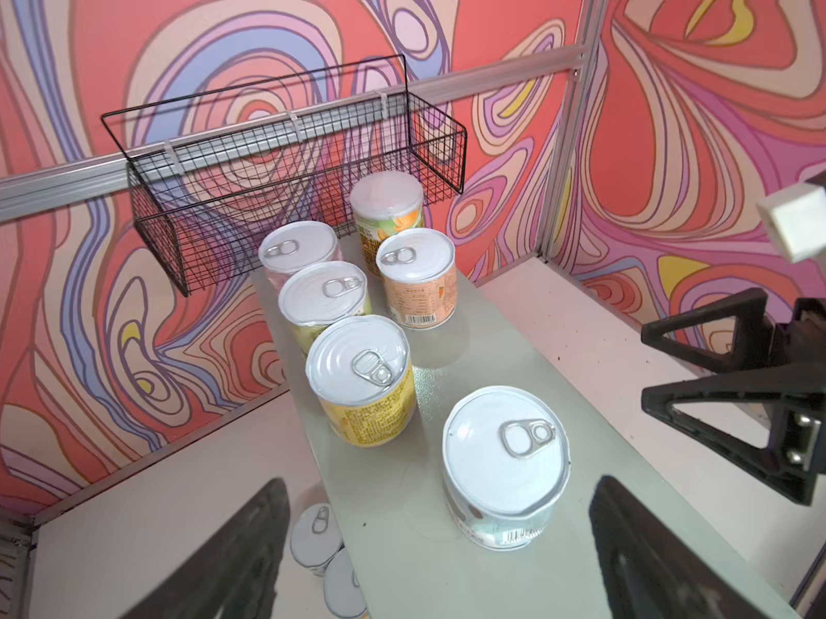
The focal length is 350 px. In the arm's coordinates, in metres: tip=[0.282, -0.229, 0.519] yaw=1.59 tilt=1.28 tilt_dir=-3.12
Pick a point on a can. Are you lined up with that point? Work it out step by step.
Can: pixel (507, 460)
Spot straight below the gripper: (439, 608)
Error right in the image ≈ 0.041 m
Error up in the image ≈ 0.054 m
Image right, in the arm's axes = (cos(yaw), sin(yaw)) = (cos(1.59), sin(1.59)) = (-0.019, 1.000)
Image up, in the arm's axes = (-sin(yaw), cos(yaw)) = (-1.000, -0.019)
Move = error right × image right + error up × image up = 0.041 × (-0.019, 1.000) + 0.054 × (-1.000, -0.019) = (-0.055, 0.040) m
Goal = tip + move = (0.282, -0.229) + (-0.055, 0.040) = (0.227, -0.189) m
Distance to move = √((-0.055)² + 0.040²) = 0.068 m
Lined up (within 0.02 m)? 0.068 ≥ 0.02, so no
